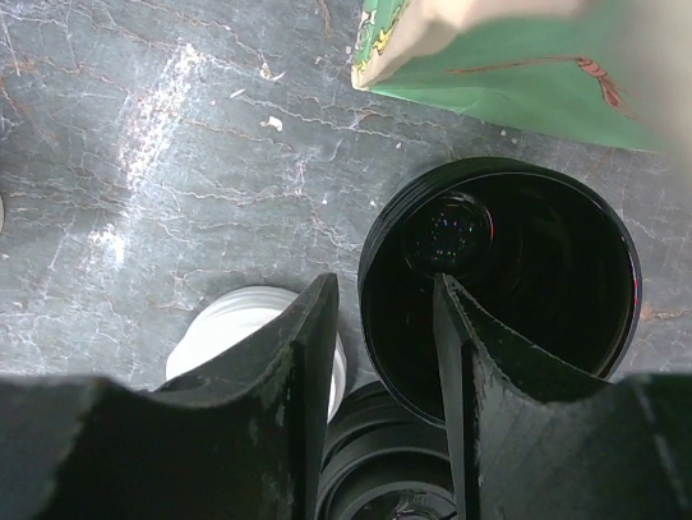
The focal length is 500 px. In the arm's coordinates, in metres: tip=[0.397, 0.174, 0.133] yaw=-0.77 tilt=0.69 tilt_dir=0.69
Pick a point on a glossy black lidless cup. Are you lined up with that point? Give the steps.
Glossy black lidless cup: at (531, 242)
Where the gripper would land if lowered straight down: (368, 214)
Offset right in the picture ≈ 0.064 m
Offset up in the picture ≈ -0.001 m
Picture right, in the arm's axes = (cos(yaw), sin(yaw)) = (cos(-0.77), sin(-0.77)) = (0.718, -0.696)
Picture up, in the arm's axes = (-sin(yaw), cos(yaw)) = (0.696, 0.718)
Move = offset right × picture right + offset up × picture up = 0.064 × (0.718, -0.696) + (-0.001) × (0.696, 0.718) = (0.045, -0.045) m
Goal = tip + move = (0.397, 0.174) + (0.045, -0.045) = (0.442, 0.129) m
Distance to move = √(0.045² + (-0.045)²) = 0.064 m
Lined up (within 0.02 m)? 0.064 ≥ 0.02, so no
